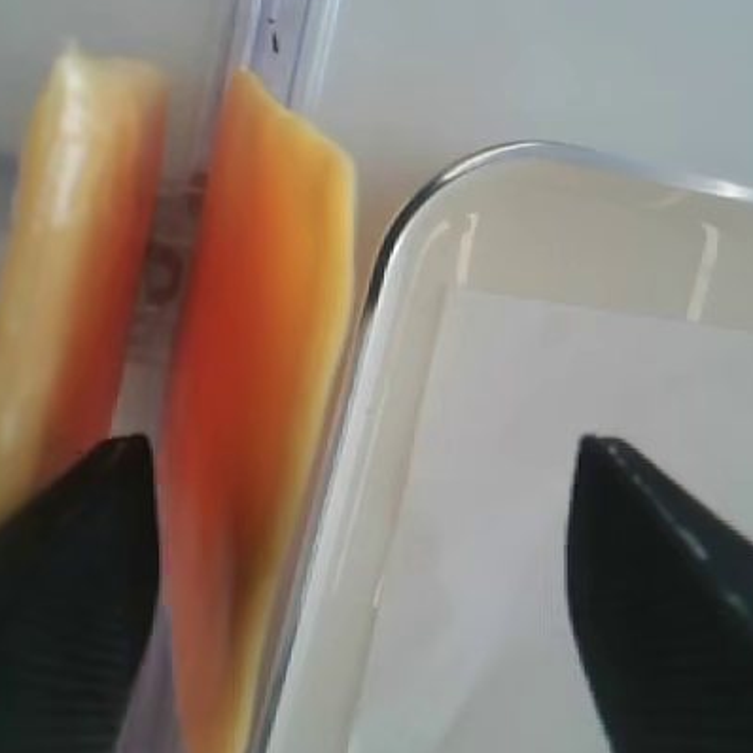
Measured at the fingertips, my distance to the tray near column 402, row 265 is 8cm.
